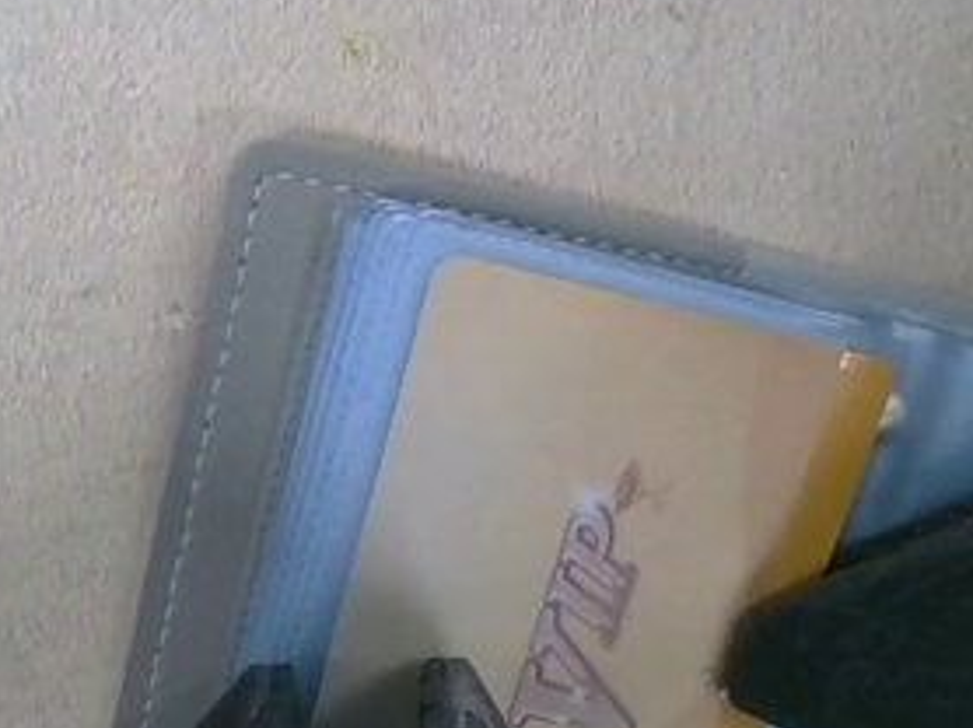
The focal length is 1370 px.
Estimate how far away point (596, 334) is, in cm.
14.9
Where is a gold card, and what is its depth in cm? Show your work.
Position in the image: (614, 467)
Edges: (348, 594), (720, 695)
Apparent size = sqrt((720 - 348)^2 + (695 - 594)^2) = 385 px
Actual size: about 4.5 cm
Distance = focal length * actual size / apparent size = 1370 * 4.5 / 385 = 16.0 cm
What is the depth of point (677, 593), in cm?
15.6
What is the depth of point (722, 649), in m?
0.159
